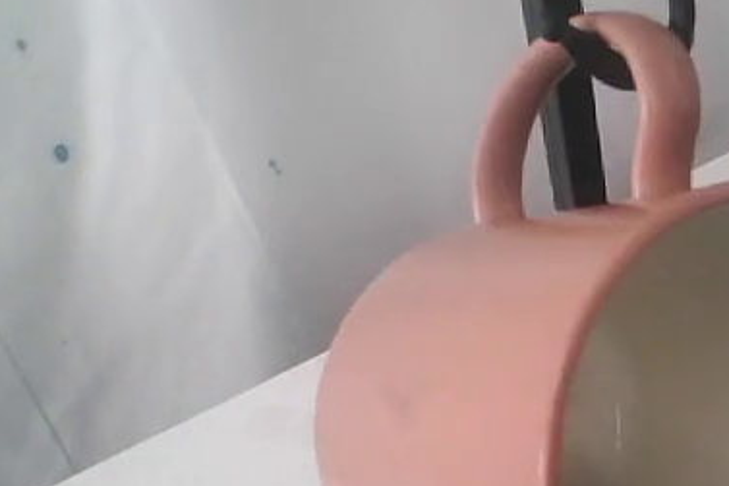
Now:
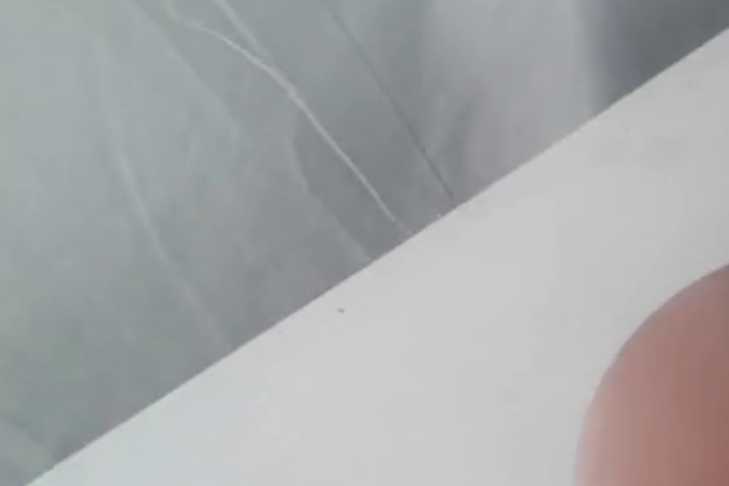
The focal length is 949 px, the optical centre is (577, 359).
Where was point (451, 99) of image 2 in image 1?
[87, 360]
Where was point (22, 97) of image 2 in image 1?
out of view
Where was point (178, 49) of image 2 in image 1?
out of view
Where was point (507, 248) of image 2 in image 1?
out of view
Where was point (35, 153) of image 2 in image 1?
out of view
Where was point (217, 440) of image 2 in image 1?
out of view
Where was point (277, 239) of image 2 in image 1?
out of view
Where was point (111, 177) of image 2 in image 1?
out of view
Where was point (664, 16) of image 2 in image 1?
[338, 297]
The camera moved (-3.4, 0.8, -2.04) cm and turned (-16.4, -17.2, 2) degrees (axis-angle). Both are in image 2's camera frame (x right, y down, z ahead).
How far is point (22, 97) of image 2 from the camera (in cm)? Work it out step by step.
Same point in image 1: out of view, so can't triangulate
Estimated depth ≈ 56.9 cm
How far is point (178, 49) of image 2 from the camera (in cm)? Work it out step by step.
Same point in image 1: out of view, so can't triangulate
Estimated depth ≈ 59.0 cm
